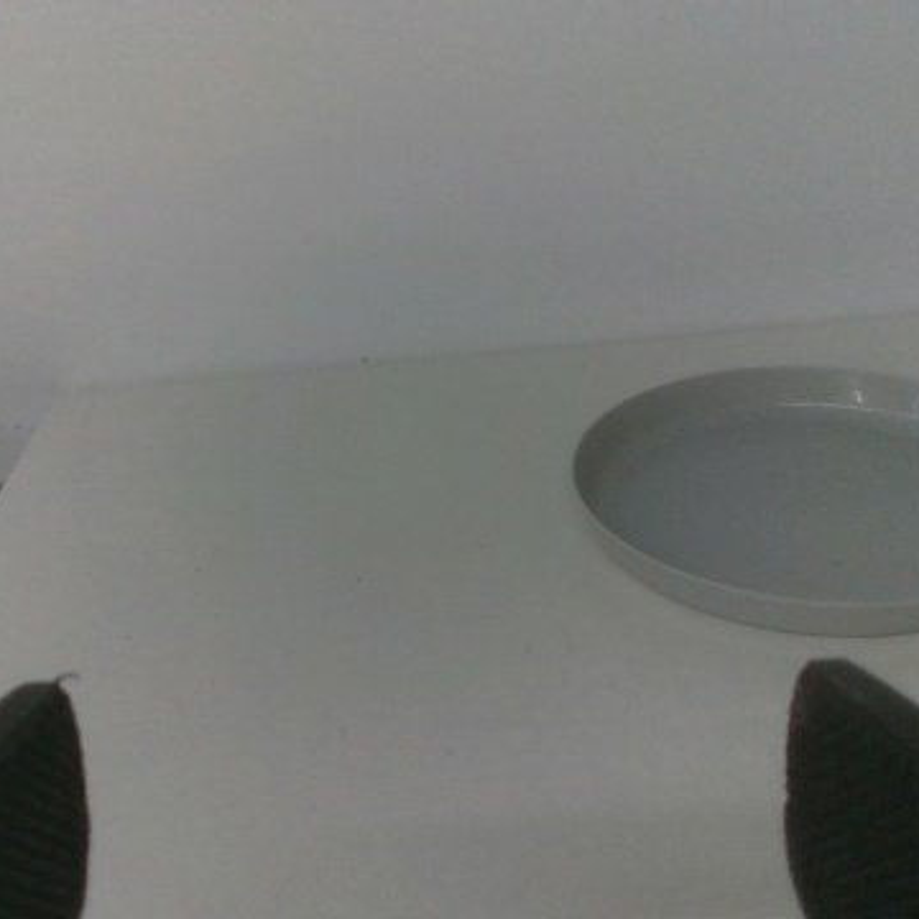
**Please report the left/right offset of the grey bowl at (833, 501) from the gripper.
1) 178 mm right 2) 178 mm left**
1) 178 mm right

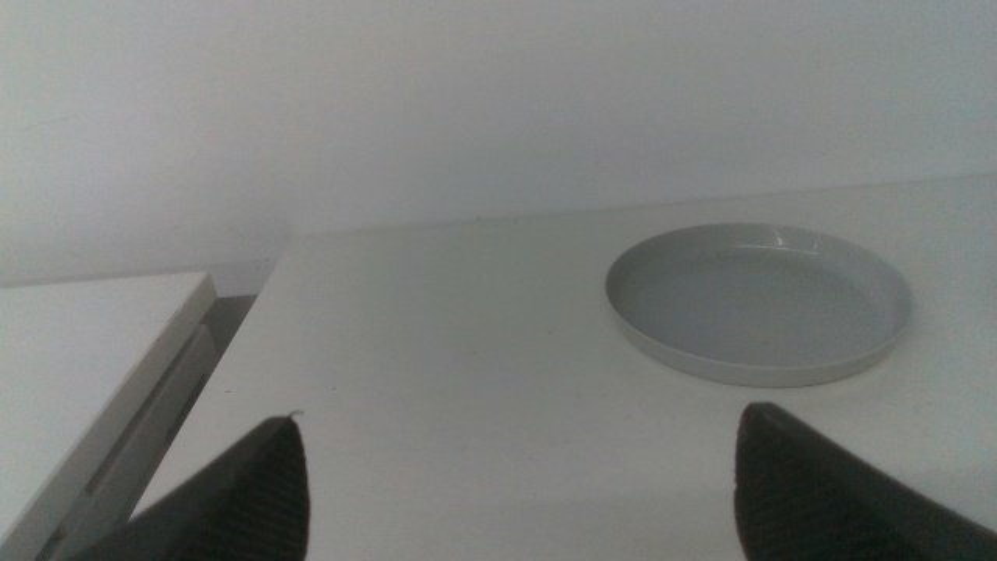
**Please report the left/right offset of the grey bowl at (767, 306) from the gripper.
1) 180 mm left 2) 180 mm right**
2) 180 mm right

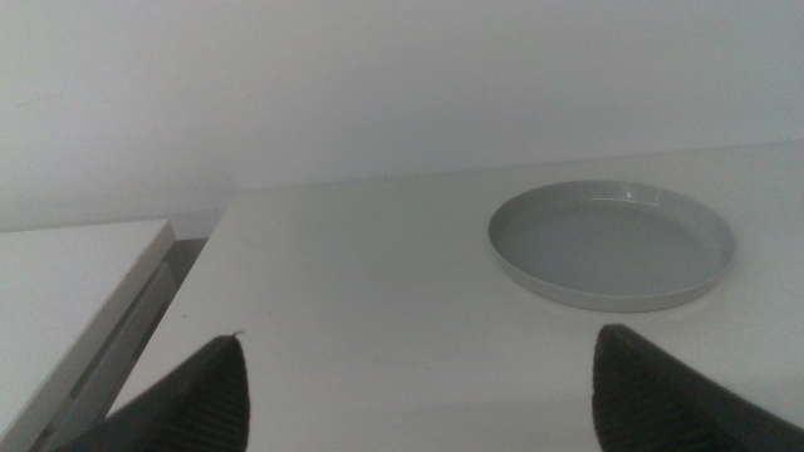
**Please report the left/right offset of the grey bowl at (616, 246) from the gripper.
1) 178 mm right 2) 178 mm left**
1) 178 mm right

